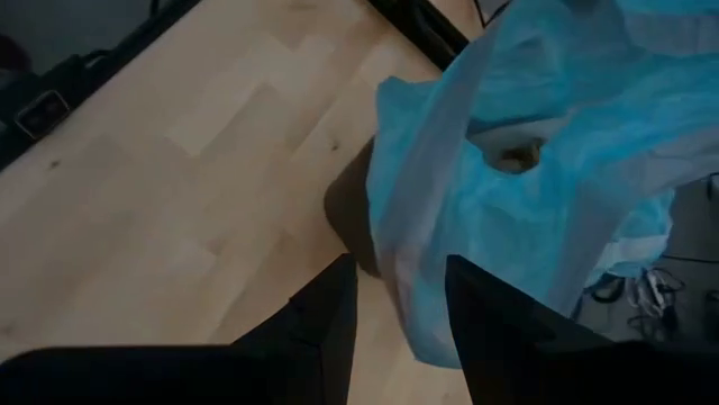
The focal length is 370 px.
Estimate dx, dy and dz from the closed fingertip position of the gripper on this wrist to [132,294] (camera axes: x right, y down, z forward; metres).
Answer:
(-0.240, 0.071, 0.253)

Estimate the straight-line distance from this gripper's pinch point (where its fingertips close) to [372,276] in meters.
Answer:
0.38

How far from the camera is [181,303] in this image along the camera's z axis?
1.245 feet

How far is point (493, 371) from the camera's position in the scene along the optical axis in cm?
7.1

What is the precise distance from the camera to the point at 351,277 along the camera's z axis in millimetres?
88

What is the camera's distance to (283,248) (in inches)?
17.19

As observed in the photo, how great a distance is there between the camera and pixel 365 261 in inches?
18.90

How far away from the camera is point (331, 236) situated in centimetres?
46.7

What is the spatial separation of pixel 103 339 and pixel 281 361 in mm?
399

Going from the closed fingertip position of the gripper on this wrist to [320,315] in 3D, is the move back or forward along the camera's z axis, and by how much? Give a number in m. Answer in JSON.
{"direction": "back", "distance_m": 0.042}

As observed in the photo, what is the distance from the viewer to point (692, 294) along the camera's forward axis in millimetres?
2166

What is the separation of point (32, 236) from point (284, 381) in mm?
417

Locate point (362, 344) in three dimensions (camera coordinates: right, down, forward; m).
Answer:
(0.001, 0.175, 0.458)

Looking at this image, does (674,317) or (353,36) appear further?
(674,317)

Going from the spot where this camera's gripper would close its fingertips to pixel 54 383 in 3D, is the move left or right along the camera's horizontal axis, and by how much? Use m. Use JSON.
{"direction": "left", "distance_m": 0.042}

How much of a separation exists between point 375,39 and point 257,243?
0.35 m

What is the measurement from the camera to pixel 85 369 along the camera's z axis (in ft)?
0.12

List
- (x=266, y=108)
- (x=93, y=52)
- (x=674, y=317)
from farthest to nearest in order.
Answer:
1. (x=674, y=317)
2. (x=266, y=108)
3. (x=93, y=52)

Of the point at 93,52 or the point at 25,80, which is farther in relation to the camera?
the point at 93,52

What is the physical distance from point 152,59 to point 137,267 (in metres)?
0.23

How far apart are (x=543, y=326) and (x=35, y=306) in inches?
16.87

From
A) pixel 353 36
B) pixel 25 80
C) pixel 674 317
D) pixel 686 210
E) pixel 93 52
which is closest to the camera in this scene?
pixel 25 80

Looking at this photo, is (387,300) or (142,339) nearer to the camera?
(142,339)

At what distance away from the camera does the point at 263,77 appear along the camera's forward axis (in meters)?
0.47

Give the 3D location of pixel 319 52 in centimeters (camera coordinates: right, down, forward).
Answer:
(-5.9, -21.4, 51.1)

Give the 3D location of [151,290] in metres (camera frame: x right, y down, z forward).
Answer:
(-0.215, 0.087, 0.370)

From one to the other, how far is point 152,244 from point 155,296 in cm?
5.3
